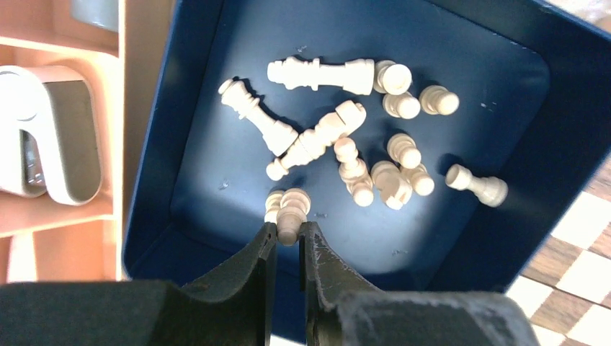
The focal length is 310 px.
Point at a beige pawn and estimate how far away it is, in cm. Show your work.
Position in the image: (355, 176)
Endpoints: (338, 141), (369, 204)
Span in the image = √((369 − 338)² + (204 − 141)²) = 70 px
Physical span ≈ 3.8 cm
Distance = focal length × physical span / span in the image = 310 × 3.8 / 70 = 16.8 cm
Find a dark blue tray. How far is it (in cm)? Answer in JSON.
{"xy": [524, 68], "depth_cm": 16.7}
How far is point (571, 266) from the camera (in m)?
0.182
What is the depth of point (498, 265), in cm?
16.1
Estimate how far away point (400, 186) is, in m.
0.155
